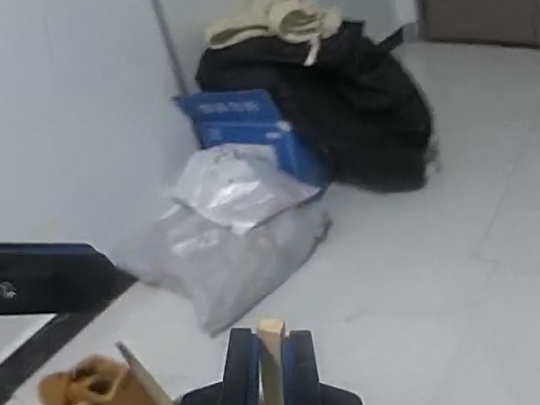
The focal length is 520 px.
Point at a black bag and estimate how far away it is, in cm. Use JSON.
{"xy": [348, 102], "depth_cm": 118.6}
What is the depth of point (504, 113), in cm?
157.2
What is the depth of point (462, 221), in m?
1.177
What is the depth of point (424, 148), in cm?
127.4
